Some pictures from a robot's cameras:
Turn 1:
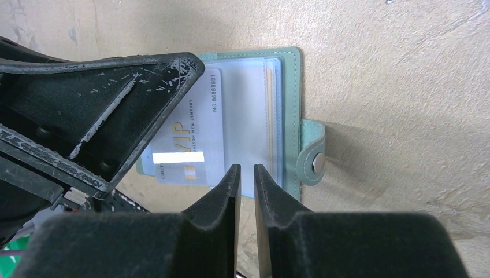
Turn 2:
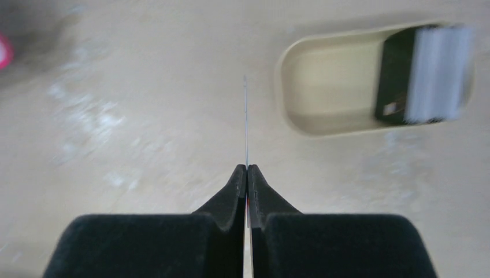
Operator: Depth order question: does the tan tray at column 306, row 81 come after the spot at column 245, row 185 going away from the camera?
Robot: Yes
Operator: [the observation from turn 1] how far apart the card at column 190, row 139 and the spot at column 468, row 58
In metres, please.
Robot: 0.156 meters
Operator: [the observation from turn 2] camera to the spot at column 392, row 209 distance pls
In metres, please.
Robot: 0.303 meters
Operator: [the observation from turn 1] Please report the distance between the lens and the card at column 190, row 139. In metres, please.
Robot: 0.179 meters
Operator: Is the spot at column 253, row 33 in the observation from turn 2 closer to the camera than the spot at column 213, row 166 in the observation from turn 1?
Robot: No
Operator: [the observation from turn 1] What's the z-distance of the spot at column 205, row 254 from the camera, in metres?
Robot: 0.051 meters
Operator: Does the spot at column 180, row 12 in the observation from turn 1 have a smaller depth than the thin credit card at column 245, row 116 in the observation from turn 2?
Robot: Yes
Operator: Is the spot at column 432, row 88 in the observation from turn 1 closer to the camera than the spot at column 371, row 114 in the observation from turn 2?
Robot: Yes
